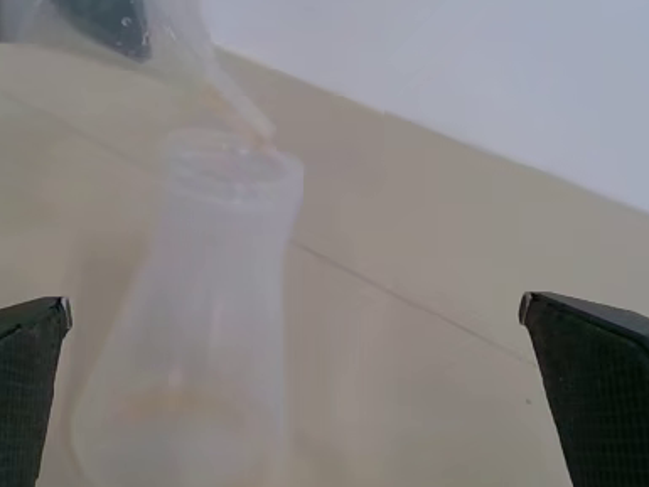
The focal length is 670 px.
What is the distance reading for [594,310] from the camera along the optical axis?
8.9cm

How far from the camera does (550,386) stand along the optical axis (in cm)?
9.8

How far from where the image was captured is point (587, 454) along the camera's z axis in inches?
3.32

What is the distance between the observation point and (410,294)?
399 millimetres
